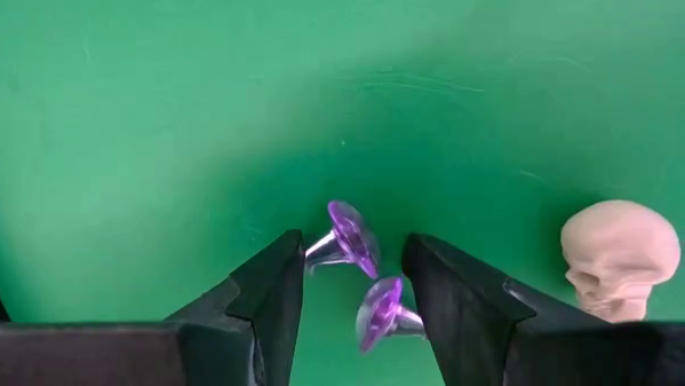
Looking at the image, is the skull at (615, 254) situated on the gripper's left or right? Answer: right
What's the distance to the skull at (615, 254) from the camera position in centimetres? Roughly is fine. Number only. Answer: 9
